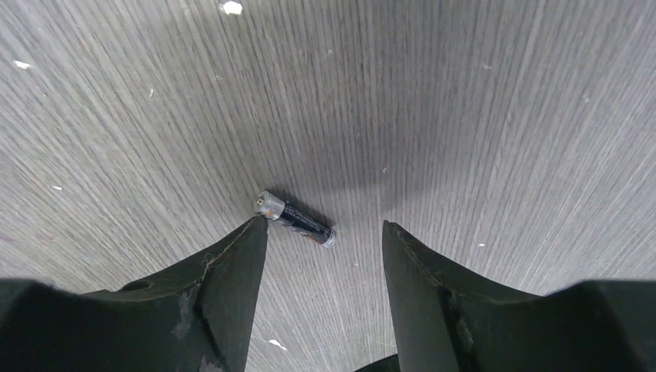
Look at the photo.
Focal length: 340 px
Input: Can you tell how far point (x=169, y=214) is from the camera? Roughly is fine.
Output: 143 mm
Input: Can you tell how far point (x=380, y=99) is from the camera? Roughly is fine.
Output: 117 mm
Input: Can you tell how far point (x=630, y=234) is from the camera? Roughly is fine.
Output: 207 mm
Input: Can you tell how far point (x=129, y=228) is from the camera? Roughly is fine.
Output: 145 mm
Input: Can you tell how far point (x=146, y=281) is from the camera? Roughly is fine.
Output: 75 mm
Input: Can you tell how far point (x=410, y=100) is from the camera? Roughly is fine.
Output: 119 mm
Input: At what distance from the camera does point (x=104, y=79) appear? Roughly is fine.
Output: 100 mm
